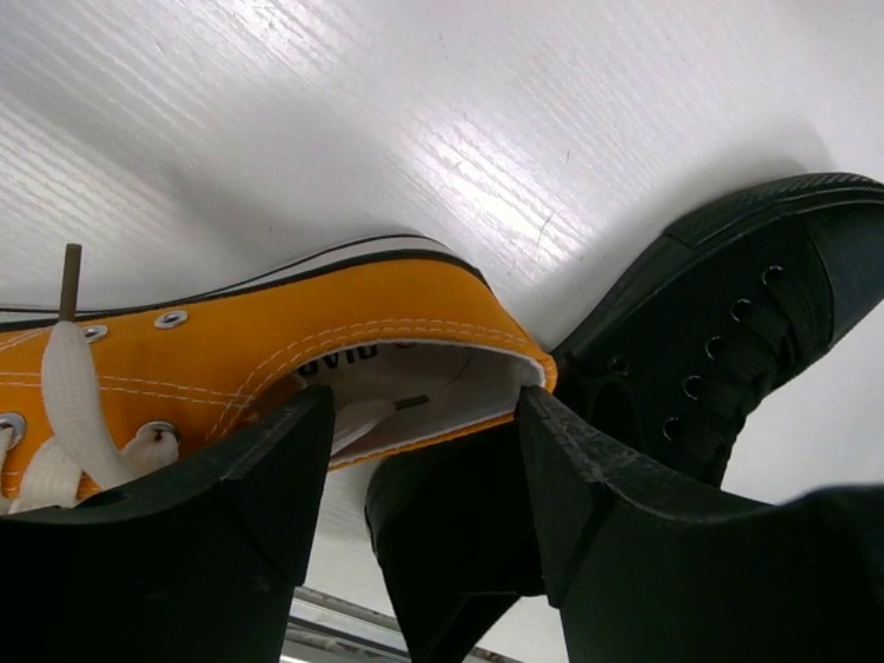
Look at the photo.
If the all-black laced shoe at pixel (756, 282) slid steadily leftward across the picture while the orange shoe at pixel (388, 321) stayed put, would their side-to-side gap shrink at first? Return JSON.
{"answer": "yes"}
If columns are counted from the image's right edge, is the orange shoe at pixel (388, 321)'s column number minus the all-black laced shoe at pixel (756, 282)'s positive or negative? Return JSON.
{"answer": "positive"}
